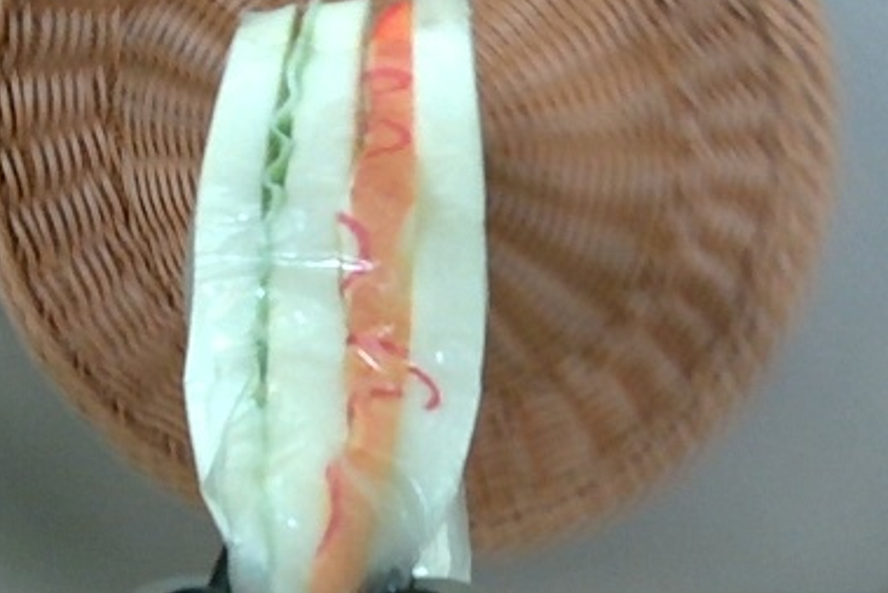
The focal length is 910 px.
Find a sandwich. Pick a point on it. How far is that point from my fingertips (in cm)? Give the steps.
Where the fingertips would meet: at (330, 535), depth ≈ 16.3 cm
Sandwich: at (338, 373), depth ≈ 15.2 cm
Ahead = object depth - fingertip depth = 15.2 - 16.3 = -1.1 cm
Right of the fingertips ≈ 0.2 cm
Down from the fingertips ≈ -3.1 cm
Distance = √(ahead² + right² + down²) = √((-1.1)² + 0.2² + (-3.1)²) = 3.3 cm
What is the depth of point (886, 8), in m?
0.318
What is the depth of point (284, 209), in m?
0.166
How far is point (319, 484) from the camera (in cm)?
14.3
